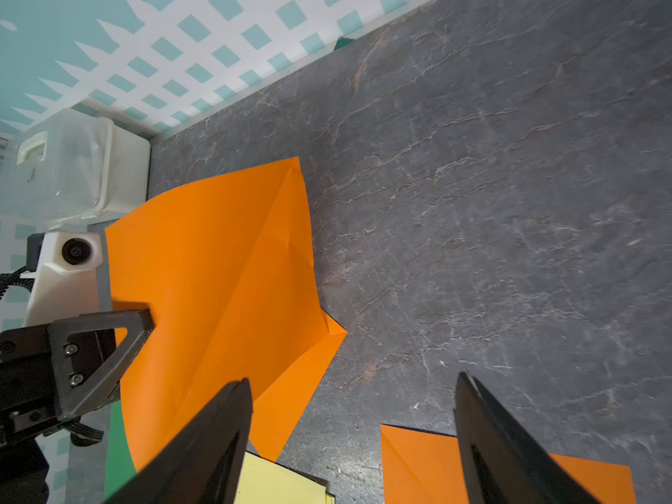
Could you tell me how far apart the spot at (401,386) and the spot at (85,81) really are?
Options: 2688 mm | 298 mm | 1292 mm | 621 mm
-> 621 mm
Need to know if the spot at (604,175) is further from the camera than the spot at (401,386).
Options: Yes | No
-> No
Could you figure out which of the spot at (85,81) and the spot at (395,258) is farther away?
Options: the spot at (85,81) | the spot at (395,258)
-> the spot at (85,81)
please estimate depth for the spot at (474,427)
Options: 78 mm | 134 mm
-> 78 mm
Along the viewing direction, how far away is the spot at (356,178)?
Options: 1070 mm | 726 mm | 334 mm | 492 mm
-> 334 mm
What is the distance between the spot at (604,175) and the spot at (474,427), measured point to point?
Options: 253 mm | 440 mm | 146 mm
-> 253 mm
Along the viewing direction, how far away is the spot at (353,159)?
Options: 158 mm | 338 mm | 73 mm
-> 338 mm
